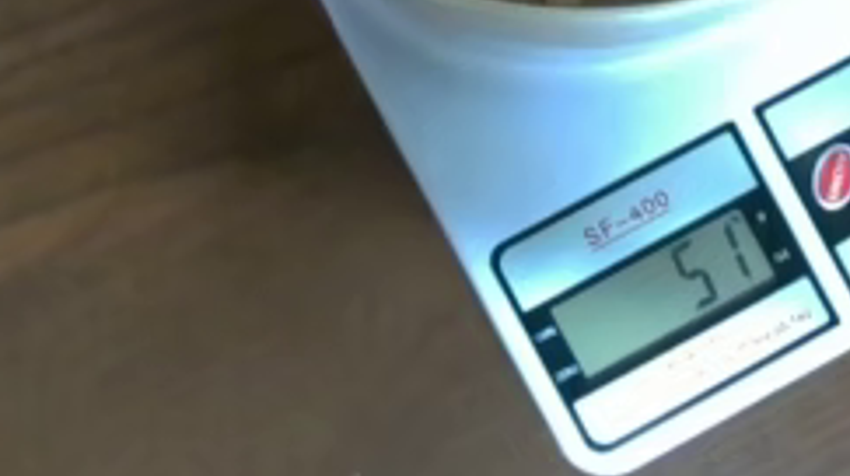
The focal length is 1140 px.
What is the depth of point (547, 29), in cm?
19.9
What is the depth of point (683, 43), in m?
0.275
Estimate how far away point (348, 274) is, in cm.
28.9
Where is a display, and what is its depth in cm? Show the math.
Location: (708, 267)
Opposite edges: (567, 345), (758, 242)
Size in the image = sqrt((758 - 567)^2 + (345 - 242)^2) = 217 px
Physical size ≈ 5.2 cm
Distance from the camera = focal length * physical size / size in the image = 1140 * 5.2 / 217 = 27.3 cm
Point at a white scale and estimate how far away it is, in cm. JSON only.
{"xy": [715, 197], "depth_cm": 27.3}
